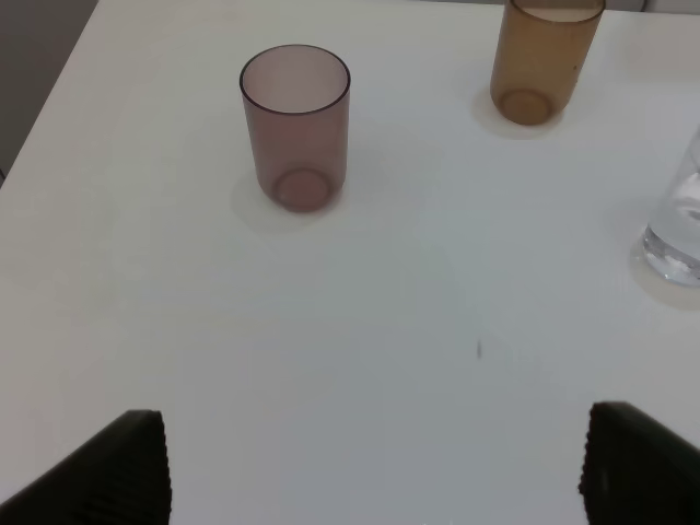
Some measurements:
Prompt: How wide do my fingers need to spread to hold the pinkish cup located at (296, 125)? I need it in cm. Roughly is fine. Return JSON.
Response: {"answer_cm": 6}

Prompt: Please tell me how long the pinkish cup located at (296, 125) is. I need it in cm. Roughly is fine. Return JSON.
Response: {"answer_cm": 10}

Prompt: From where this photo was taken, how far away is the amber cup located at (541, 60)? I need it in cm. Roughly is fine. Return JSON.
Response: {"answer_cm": 46}

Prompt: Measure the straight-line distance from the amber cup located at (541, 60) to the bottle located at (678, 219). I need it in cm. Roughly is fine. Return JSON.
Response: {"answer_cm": 14}

